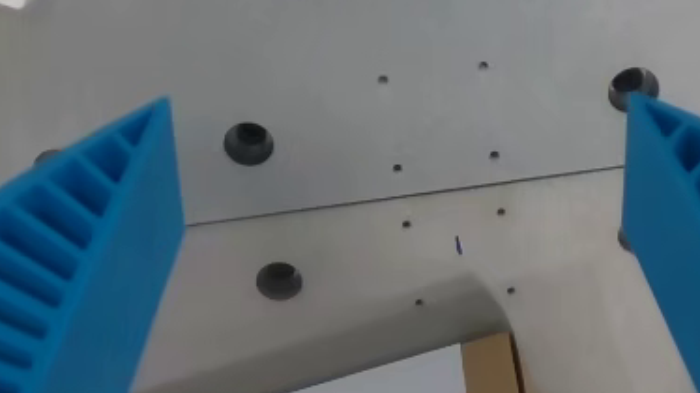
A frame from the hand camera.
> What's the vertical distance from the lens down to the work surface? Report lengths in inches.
14.5 inches
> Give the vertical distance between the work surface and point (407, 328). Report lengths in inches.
0.0 inches
